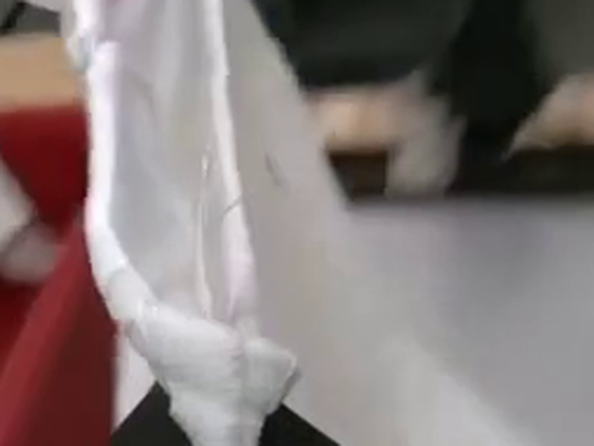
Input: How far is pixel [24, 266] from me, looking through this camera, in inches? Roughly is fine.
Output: I'd estimate 26 in.
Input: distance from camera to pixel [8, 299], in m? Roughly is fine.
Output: 0.72 m, roughly.
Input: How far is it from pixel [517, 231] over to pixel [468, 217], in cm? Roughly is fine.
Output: Around 5 cm.
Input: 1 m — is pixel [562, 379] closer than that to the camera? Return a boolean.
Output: true
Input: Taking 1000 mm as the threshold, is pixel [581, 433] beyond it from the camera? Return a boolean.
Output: false
